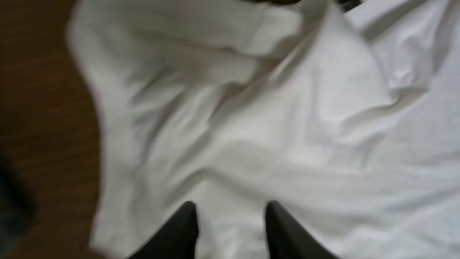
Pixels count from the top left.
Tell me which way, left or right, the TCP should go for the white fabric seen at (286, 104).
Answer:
Right.
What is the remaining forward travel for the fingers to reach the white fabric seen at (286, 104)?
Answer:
Around 12.1 centimeters.
